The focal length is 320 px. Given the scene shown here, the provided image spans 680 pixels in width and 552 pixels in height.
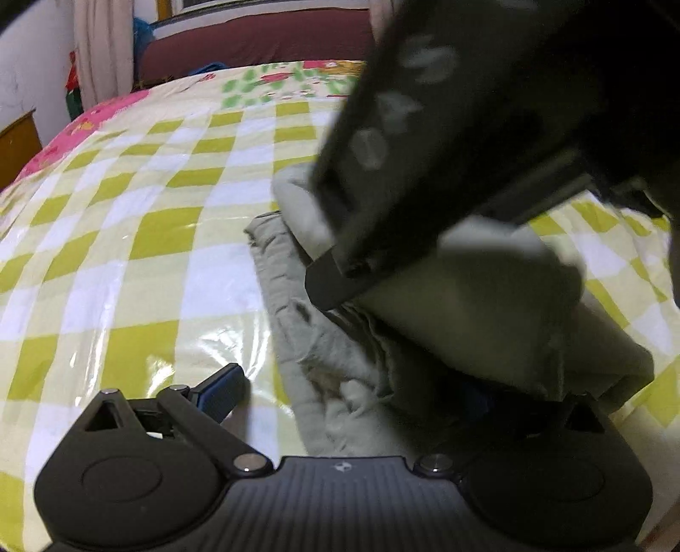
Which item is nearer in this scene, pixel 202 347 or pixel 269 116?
pixel 202 347

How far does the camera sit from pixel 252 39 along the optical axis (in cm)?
142.5

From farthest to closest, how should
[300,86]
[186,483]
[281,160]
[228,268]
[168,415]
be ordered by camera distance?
[300,86], [281,160], [228,268], [168,415], [186,483]

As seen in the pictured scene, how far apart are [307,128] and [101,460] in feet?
1.411

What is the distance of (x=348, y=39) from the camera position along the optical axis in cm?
149.5

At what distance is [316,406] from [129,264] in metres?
0.168

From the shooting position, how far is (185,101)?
54.6 cm

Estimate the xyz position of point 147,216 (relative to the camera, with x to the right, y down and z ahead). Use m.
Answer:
(-0.165, -0.065, 0.227)

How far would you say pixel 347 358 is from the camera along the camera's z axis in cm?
13.0

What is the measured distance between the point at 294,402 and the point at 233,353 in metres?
0.043

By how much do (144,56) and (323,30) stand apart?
3.894ft

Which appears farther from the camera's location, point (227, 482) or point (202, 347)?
point (202, 347)

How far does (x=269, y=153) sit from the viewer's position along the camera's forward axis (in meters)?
0.334

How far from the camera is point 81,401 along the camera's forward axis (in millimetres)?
126

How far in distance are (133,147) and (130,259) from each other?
0.915 feet

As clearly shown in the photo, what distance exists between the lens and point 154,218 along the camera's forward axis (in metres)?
0.224

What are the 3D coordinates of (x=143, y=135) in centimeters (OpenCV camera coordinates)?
(-31.7, -25.3, 38.7)

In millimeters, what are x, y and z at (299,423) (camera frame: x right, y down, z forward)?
(-18, 57, 129)

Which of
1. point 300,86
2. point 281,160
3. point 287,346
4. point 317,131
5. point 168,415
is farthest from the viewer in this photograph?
point 300,86

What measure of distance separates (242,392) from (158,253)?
129mm

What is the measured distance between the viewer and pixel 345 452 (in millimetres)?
119

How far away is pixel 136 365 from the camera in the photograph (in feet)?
0.474

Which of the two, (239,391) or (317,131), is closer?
(239,391)
